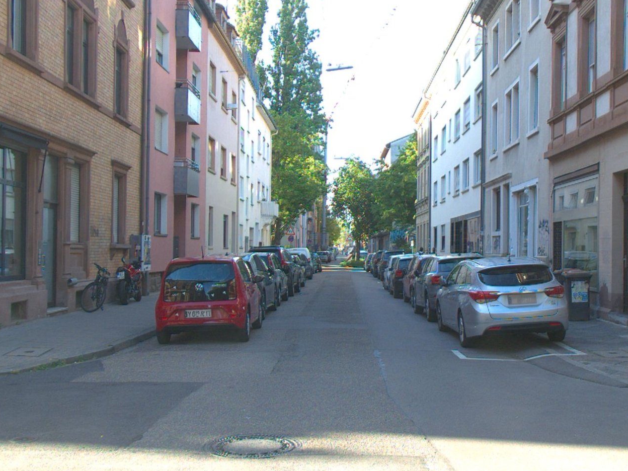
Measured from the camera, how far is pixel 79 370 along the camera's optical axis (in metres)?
10.9

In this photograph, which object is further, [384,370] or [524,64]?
[524,64]

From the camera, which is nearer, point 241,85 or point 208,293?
point 208,293

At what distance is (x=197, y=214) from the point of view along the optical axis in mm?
34658

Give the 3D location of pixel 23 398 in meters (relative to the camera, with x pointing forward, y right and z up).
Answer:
(8.66, -3.05, -1.63)

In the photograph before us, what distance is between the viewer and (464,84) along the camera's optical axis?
1530 inches

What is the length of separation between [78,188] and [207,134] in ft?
56.2

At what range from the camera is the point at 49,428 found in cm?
703

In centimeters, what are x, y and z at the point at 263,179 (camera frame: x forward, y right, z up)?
(6165, -384, 407)

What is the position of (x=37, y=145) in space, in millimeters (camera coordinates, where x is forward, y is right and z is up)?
(16094, -5372, 1663)

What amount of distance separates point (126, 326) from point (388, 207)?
5231 centimetres

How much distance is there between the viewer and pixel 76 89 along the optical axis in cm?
1919

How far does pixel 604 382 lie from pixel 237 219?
122 ft

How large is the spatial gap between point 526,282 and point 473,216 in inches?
888

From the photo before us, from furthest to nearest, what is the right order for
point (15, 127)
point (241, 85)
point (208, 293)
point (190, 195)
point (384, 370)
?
point (241, 85)
point (190, 195)
point (15, 127)
point (208, 293)
point (384, 370)

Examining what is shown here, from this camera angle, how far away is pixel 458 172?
41.4 m

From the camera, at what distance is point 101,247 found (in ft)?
68.6

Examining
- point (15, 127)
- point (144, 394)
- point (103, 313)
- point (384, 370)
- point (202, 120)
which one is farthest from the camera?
point (202, 120)

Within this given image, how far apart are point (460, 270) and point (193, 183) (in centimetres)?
1693

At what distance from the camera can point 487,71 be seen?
106 ft

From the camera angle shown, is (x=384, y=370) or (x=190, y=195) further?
(x=190, y=195)

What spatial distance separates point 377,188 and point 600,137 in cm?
5098

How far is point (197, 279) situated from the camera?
14145 mm
